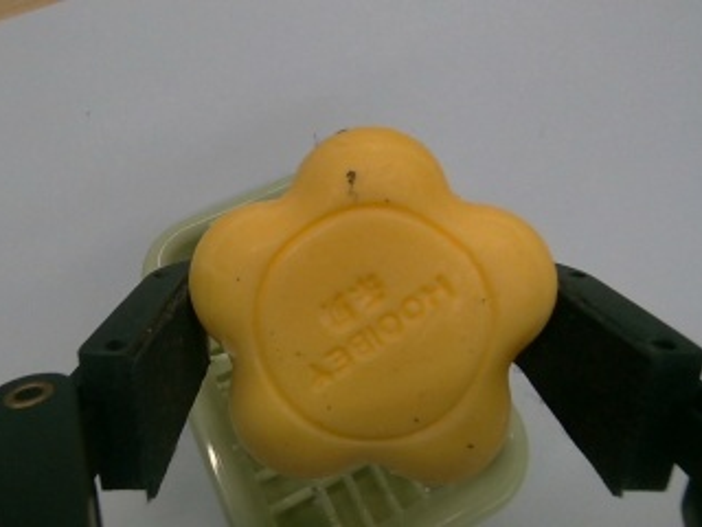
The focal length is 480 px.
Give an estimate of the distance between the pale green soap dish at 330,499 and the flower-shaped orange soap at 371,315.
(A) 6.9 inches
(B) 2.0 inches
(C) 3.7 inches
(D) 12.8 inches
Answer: C
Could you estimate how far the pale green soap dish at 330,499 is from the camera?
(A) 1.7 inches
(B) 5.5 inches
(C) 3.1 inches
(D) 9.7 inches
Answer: B
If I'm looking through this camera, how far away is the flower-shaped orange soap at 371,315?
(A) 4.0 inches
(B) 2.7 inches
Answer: B
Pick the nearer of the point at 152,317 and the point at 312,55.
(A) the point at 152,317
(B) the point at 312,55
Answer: A
